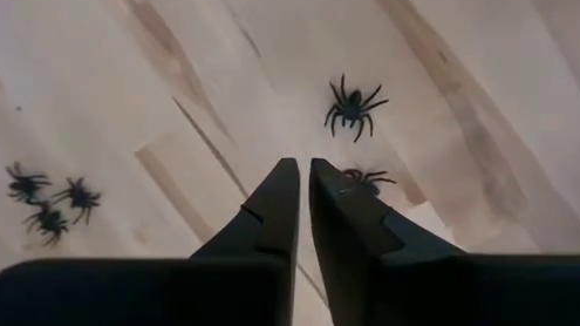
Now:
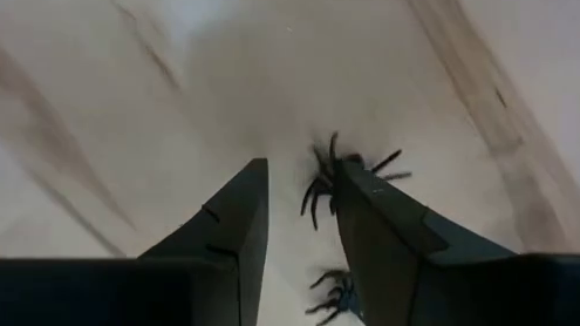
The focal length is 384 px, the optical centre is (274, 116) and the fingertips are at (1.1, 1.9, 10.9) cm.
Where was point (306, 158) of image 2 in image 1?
[327, 90]
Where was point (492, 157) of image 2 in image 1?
[442, 95]
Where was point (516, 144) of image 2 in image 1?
[456, 87]
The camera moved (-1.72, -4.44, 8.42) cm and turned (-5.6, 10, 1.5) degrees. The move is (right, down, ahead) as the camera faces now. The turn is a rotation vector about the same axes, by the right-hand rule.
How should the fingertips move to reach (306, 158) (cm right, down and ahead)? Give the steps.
Match in image 1: (327, 90)
Lens distortion: small
With the camera's turn undone = (327, 90) rotated by (5.6, -10, -1.5) degrees = (259, 52)
Shift in y = 52 - 158 = -106 px
Pixels from centre = 52 - 116 = -64 px
Depth = (focal length * move down - pixels from centre * move ahead) / shift = (384 * (-4.44) - (-64) * 8.42) / (-106) = (-1704.96 - (-538.88)) / (-106) = -1166.08 / (-106) = 11.0 cm
Right of the camera = (x - centre x) * depth / focal length = (306 - 274) * 11.0 / 384 = 0.9 cm
Down from the camera = (y - centre y) * depth / focal length = (158 - 116) * 11.0 / 384 = 1.2 cm
From the fingertips = (right, down, depth) - fingertips = (0.9, 1.2, 11.0) - (1.1, 1.9, 10.9) = (-0.2, -0.7, 0.1) cm
Between the fingers? yes
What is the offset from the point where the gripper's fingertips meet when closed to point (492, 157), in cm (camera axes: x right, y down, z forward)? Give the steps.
Match in image 1: (442, 95)
Lens distortion: small
With the camera's turn undone = (442, 95) rotated by (5.6, -10, -1.5) degrees = (367, 56)
Shift in x = 367 - 492 = -125 px
Pixels from centre = 367 - 274 = 93 px
Depth = (focal length * move right - pixels from centre * move ahead) / shift = (384 * (-1.72) - 93 * 8.42) / (-125) = (-660.48 - 783.06) / (-125) = -1443.54 / (-125) = 11.5 cm
Right of the camera = (x - centre x) * depth / focal length = (492 - 274) * 11.5 / 384 = 6.5 cm
Down from the camera = (y - centre y) * depth / focal length = (157 - 116) * 11.5 / 384 = 1.2 cm
From the fingertips = (right, down, depth) - fingertips = (6.5, 1.2, 11.5) - (1.1, 1.9, 10.9) = (5.4, -0.7, 0.6) cm
Between the fingers? no
